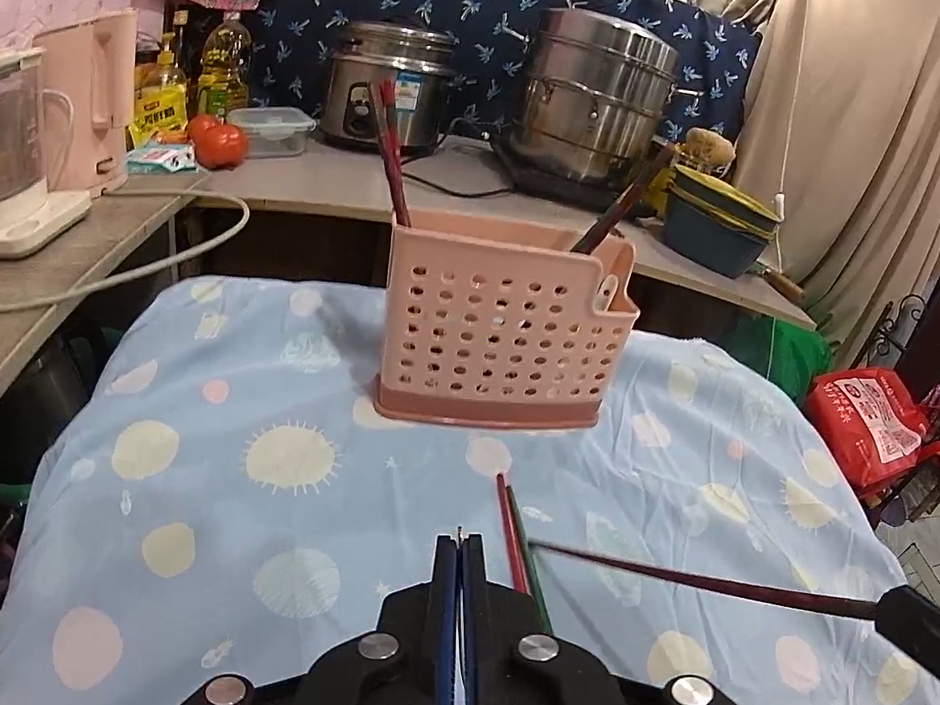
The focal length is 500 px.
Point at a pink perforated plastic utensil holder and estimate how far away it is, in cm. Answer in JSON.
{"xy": [496, 335], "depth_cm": 33.6}
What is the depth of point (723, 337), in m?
0.933
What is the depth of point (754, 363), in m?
0.919
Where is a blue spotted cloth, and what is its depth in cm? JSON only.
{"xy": [308, 12], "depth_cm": 81.5}
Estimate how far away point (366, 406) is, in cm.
37.5
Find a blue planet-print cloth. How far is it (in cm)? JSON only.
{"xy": [228, 509], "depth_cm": 27.6}
